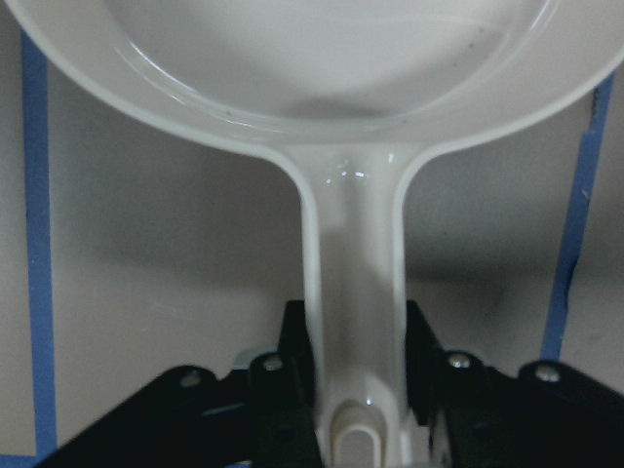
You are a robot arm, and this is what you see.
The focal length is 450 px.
Tell me: point x=14, y=209 or point x=553, y=58, which is nearer the camera?
point x=553, y=58
what is distance of point x=375, y=46 to the camera
18cm
For this image, determine the depth of point x=423, y=424.
12cm
